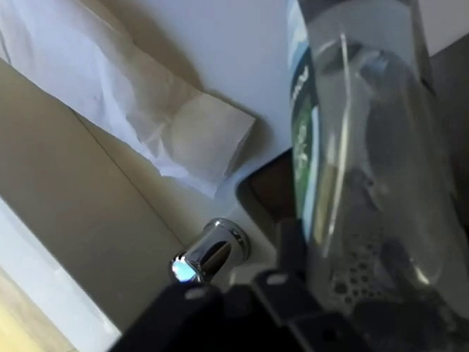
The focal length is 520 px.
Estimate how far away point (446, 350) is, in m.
0.136
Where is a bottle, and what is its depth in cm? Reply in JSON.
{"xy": [390, 268], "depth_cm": 14.5}
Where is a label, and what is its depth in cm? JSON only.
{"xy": [305, 96], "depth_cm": 17.4}
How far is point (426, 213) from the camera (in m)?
0.149
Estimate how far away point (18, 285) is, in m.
0.475
